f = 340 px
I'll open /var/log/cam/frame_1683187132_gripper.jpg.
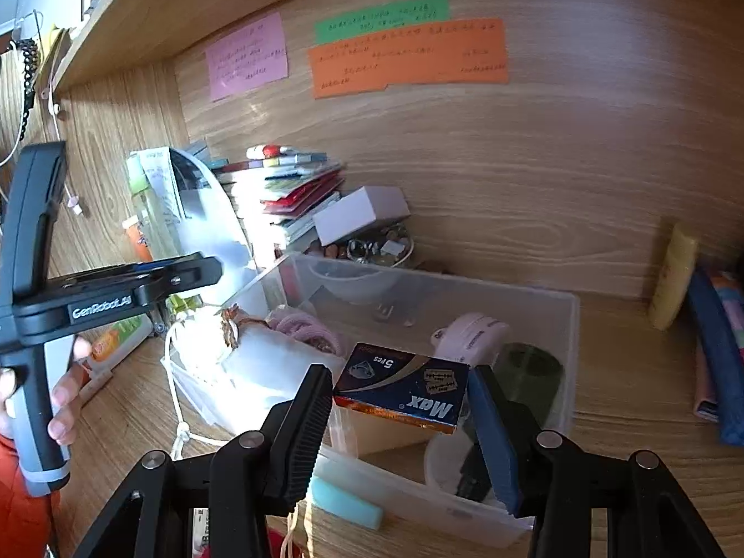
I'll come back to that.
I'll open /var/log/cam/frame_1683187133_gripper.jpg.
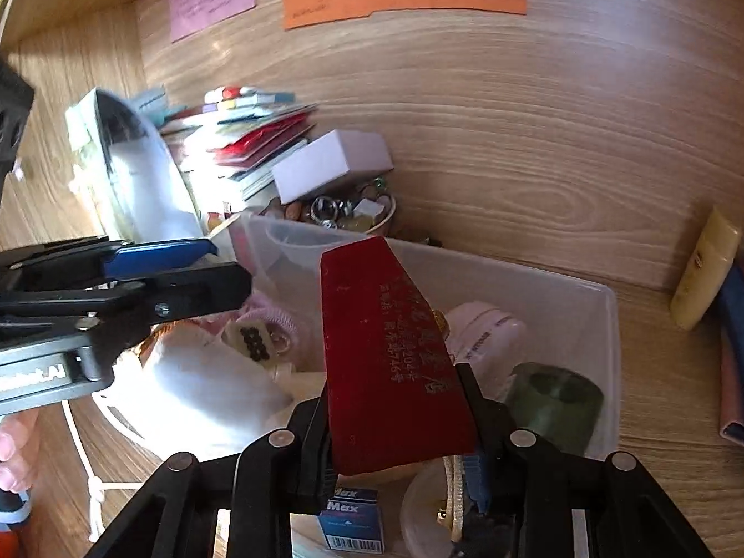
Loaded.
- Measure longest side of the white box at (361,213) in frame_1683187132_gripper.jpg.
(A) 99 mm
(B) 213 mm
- (A) 99 mm
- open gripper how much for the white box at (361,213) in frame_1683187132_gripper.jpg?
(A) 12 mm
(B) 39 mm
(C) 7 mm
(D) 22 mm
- (B) 39 mm
